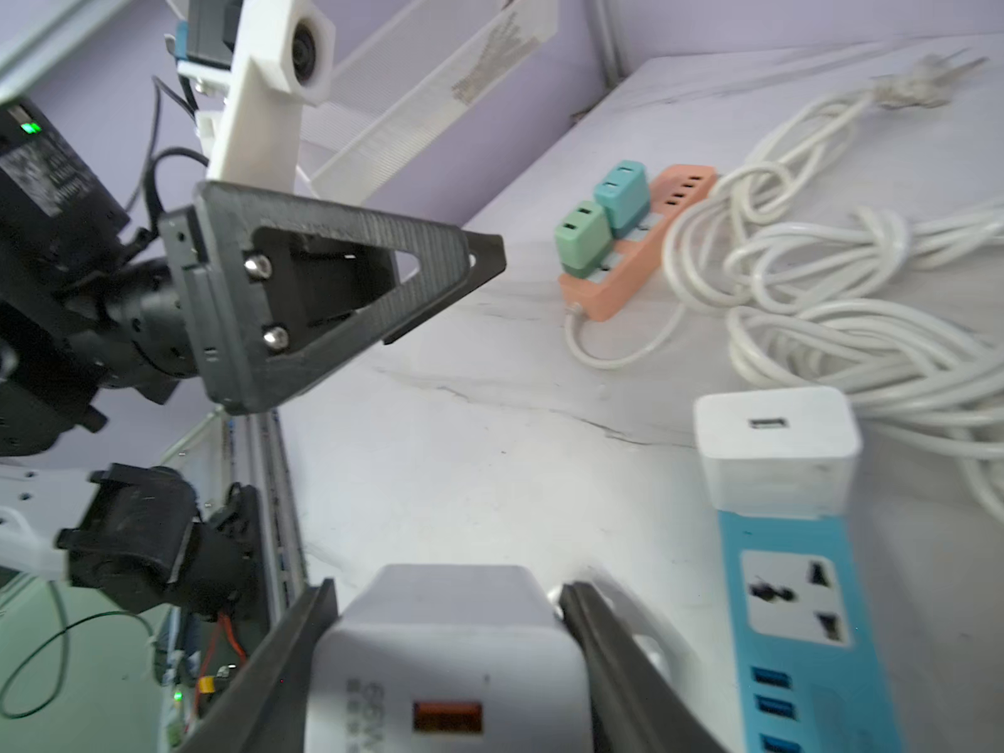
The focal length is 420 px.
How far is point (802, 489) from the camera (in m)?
0.18
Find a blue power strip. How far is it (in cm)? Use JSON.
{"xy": [812, 683], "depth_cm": 17.0}
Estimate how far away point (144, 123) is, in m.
0.47
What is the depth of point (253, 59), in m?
0.15
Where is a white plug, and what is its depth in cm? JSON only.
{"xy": [779, 440], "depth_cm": 17.6}
